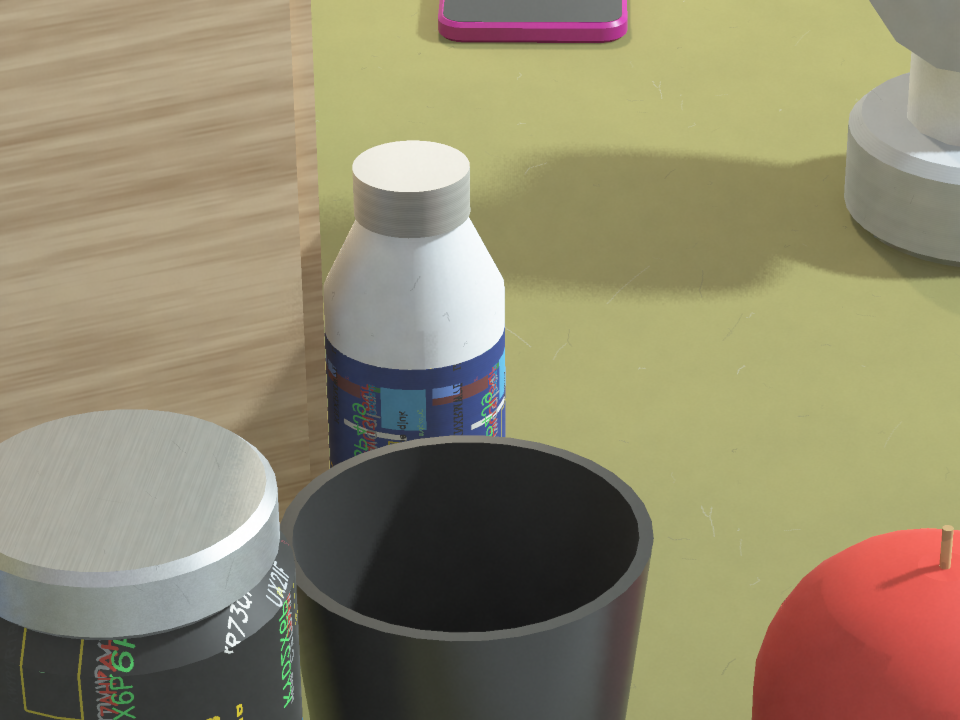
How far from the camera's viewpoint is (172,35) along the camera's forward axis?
2.286 feet

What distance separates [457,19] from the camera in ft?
3.612

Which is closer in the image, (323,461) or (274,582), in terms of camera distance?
(274,582)

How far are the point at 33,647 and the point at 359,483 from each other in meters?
0.117

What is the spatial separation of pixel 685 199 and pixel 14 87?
35.0cm

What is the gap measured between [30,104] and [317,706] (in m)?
0.167

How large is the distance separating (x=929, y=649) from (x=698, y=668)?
0.405 ft

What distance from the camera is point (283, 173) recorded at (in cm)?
72.7

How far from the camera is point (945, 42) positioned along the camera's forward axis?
91.4 cm

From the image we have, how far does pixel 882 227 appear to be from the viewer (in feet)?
3.118

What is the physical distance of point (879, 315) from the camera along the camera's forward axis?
91.7 cm

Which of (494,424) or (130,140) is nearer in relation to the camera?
(130,140)

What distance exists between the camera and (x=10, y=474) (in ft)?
1.843

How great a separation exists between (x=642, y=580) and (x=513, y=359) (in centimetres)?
29.4

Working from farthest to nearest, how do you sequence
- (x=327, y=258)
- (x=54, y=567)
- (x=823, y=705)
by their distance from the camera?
(x=327, y=258) → (x=823, y=705) → (x=54, y=567)

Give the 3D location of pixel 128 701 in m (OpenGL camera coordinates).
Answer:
(-0.065, -0.063, -0.542)

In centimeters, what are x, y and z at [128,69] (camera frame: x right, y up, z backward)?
(-8.3, 6.9, -69.6)

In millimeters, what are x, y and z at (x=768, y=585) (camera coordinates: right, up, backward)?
(77, -60, -788)

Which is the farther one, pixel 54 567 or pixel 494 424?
pixel 494 424

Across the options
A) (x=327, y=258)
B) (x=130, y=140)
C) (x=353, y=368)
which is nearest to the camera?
(x=130, y=140)

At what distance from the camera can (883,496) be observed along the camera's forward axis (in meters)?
0.826

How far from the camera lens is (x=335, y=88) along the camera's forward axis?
3.503 feet

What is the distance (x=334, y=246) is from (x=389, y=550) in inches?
12.56
